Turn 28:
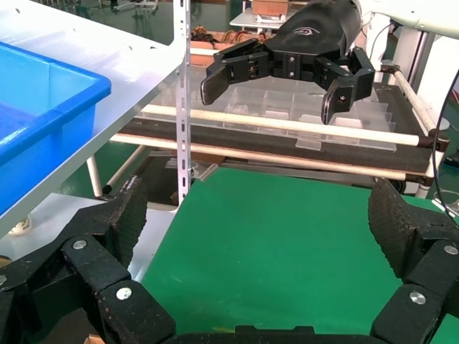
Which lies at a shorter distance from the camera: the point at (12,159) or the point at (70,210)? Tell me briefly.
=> The point at (12,159), I think.
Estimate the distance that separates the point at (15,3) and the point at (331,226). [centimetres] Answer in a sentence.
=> They're about 73.6 centimetres apart.
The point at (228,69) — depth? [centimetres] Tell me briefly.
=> Close to 31.6 centimetres.
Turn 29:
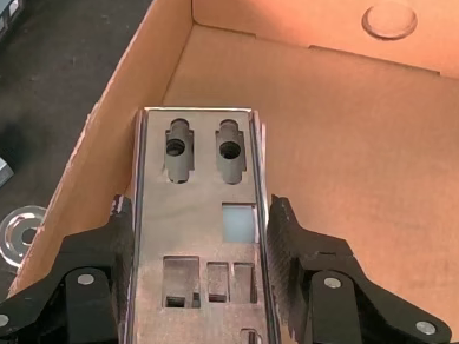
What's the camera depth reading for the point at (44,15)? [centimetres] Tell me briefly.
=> Roughly 32.9 centimetres from the viewpoint.
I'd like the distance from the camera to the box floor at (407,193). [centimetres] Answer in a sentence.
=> The depth is 25.7 centimetres.
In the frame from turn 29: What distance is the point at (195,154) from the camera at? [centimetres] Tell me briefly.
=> 19.1 centimetres or so.
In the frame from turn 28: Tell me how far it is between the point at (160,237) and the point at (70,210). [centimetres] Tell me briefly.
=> Around 27.6 centimetres.
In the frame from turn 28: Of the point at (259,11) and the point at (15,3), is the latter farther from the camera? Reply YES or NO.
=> NO
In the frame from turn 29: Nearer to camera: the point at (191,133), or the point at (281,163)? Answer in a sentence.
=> The point at (191,133) is closer.
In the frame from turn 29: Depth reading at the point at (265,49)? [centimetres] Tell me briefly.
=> Looks like 29.6 centimetres.
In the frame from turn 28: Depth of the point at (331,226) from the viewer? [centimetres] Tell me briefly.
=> Maybe 69.3 centimetres.
